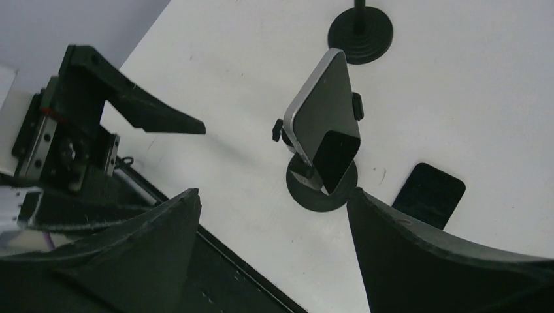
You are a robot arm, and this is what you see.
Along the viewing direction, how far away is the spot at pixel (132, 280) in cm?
8.0
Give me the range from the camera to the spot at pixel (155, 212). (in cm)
10.7
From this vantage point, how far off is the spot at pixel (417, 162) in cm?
42.1
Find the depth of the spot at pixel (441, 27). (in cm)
46.6
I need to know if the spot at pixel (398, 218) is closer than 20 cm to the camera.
yep
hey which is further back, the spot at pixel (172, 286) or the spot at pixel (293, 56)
spot at pixel (293, 56)
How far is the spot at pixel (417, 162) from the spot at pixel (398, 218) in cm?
36.8
